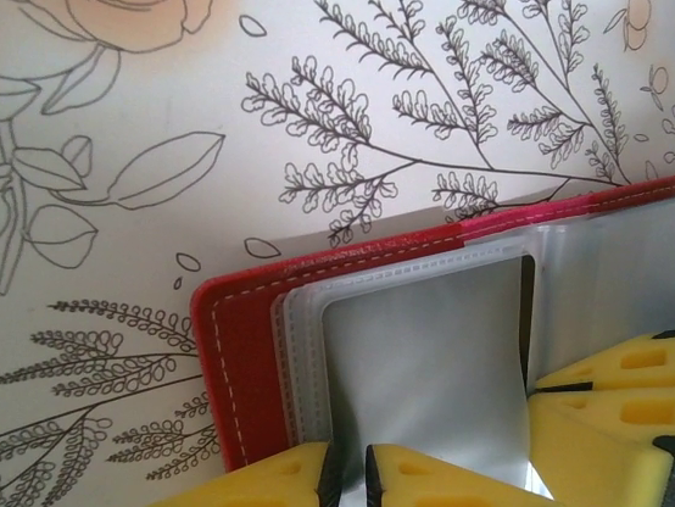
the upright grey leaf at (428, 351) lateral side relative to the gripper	Right
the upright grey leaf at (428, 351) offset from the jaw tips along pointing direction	17 mm
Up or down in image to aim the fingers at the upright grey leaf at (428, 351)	Up
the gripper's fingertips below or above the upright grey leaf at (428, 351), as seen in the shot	Below
